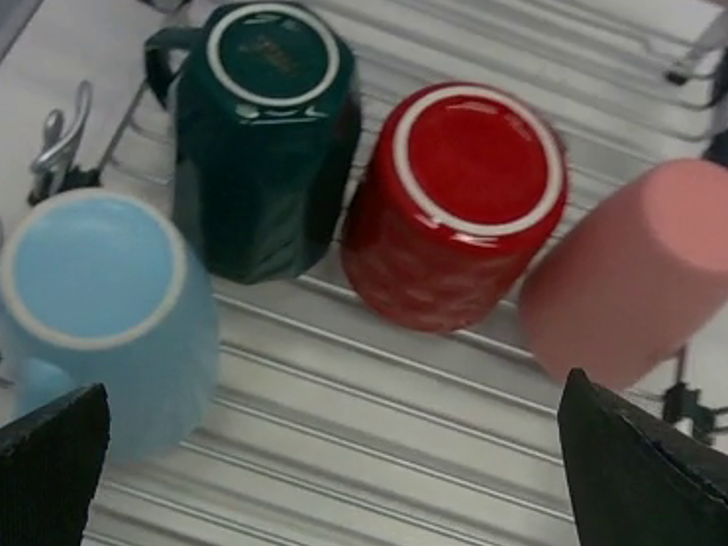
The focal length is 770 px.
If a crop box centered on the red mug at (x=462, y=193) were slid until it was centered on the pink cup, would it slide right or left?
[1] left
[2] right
2
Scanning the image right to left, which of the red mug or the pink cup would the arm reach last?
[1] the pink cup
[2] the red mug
2
